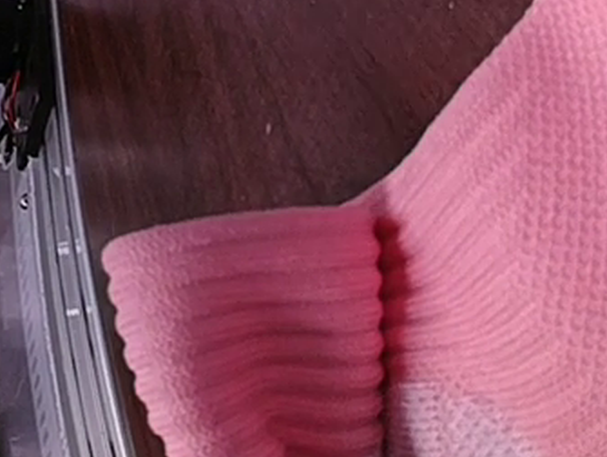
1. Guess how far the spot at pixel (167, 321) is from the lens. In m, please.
Approximately 0.076 m
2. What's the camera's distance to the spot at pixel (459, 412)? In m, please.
Approximately 0.076 m
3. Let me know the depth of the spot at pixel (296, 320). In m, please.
Approximately 0.082 m
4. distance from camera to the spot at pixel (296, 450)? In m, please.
Approximately 0.082 m
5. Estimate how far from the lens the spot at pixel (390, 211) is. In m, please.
Approximately 0.087 m
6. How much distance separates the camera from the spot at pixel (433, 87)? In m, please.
Approximately 0.095 m
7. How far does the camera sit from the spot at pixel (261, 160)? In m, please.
Approximately 0.136 m
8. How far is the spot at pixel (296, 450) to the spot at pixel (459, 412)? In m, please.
Approximately 0.023 m
